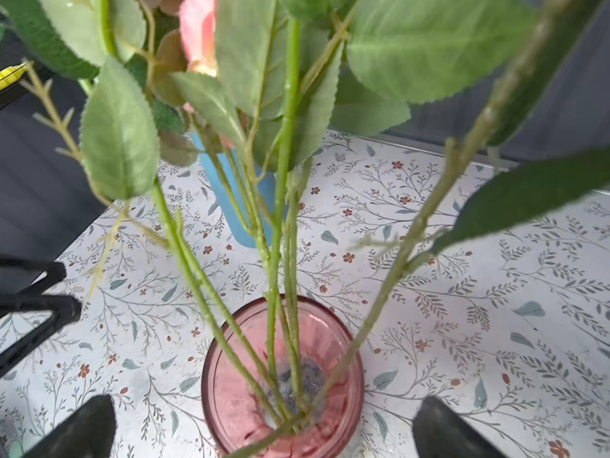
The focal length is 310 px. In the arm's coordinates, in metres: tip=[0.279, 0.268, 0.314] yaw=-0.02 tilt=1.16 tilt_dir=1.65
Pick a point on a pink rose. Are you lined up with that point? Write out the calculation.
Pink rose: pixel (200, 4)
Going straight down, the gripper lands at: (303, 452)
Gap right in the image ≈ -0.007 m
Gap up in the image ≈ 0.116 m
Image right, in the arm's axes = (cos(yaw), sin(yaw)) = (cos(-0.02), sin(-0.02)) = (1.000, -0.020)
Image up, in the arm's axes = (-sin(yaw), cos(yaw)) = (0.020, 1.000)
Move = gap right · image right + gap up · image up = -0.007 · (1.000, -0.020) + 0.116 · (0.020, 1.000) = (-0.005, 0.116) m
Target = tip + move = (0.279, 0.268) + (-0.005, 0.116) = (0.274, 0.384) m
Length of the move = √((-0.005)² + 0.116²) = 0.116 m
Lined up (within 0.02 m)? 0.116 ≥ 0.02, so no
